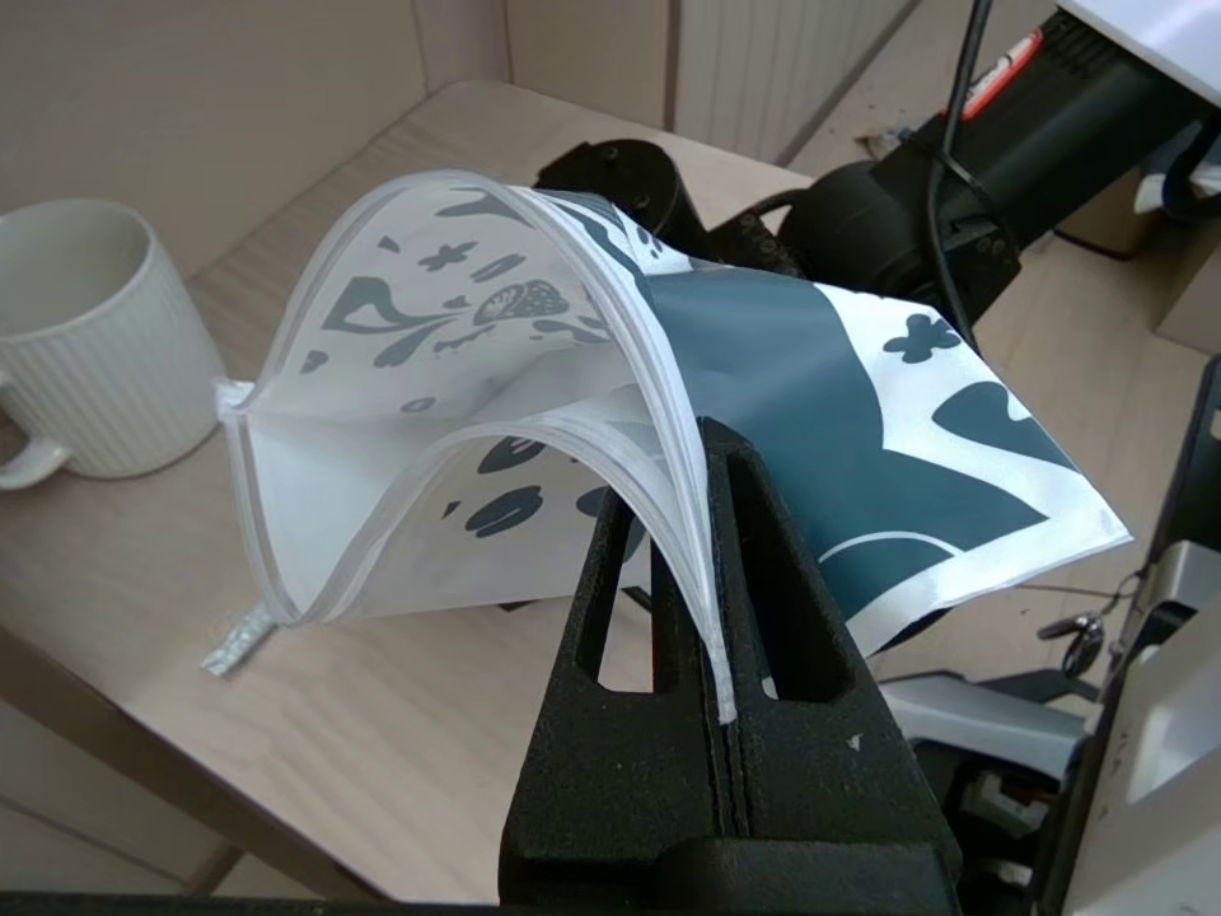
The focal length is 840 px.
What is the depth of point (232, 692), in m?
0.332
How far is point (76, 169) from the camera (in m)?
0.428
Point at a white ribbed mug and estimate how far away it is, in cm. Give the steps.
Position in the image: (55, 300)
Edge pixels: (54, 201), (85, 475)
Size in the image = √((85 − 54)² + (475 − 201)²) = 276 px
True size ≈ 13.0 cm
Distance from the camera = focal length × true size / size in the image = 840 × 13.0 / 276 = 39.6 cm
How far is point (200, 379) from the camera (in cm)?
39.8
